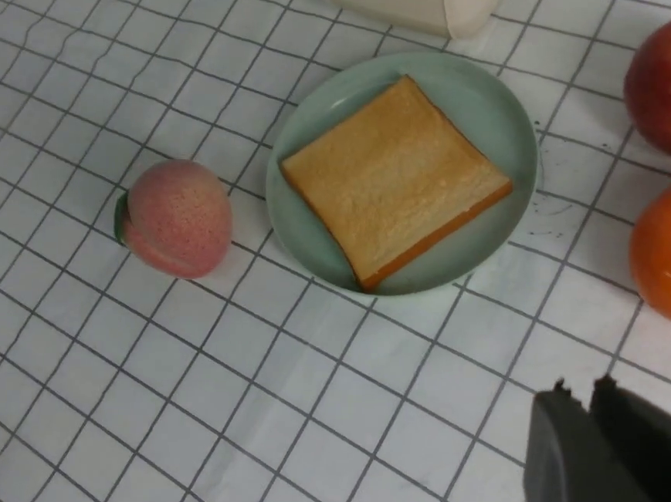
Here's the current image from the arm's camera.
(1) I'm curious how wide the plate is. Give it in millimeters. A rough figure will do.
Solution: 186 millimetres
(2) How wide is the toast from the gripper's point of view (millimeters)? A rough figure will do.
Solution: 110 millimetres
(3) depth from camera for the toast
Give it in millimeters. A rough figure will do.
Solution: 467 millimetres
